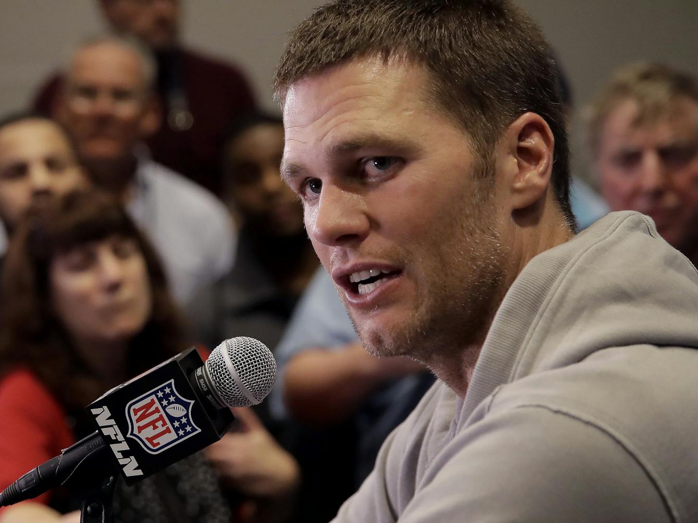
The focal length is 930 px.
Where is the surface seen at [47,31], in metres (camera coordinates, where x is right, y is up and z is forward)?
(-1.69, 1.30, 5.22)

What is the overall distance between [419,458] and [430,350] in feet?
0.73

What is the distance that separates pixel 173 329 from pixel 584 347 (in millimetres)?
1909

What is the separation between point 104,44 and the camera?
383 centimetres

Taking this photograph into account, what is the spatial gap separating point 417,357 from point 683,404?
0.45m

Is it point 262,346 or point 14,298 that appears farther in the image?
point 14,298

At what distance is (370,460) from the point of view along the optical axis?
8.13 feet

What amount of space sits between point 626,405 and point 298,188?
0.66 metres

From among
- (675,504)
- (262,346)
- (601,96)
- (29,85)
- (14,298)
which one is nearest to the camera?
(675,504)

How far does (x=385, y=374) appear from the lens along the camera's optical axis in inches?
106

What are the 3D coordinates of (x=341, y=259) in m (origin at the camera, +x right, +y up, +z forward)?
(-0.01, 0.00, 1.39)

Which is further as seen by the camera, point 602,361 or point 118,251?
point 118,251

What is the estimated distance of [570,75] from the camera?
556 cm

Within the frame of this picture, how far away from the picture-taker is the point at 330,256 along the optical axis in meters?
1.42

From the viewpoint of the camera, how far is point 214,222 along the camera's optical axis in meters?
3.99

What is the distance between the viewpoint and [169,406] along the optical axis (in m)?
1.19

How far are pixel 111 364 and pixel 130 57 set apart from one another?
1.62m

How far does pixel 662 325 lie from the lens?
113 centimetres

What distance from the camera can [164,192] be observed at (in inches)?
155

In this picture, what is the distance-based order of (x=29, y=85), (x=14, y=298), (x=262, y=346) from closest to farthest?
1. (x=262, y=346)
2. (x=14, y=298)
3. (x=29, y=85)

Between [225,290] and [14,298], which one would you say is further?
[225,290]

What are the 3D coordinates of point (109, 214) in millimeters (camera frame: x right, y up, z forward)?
(-727, 141, 2818)

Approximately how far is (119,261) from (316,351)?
26.0 inches
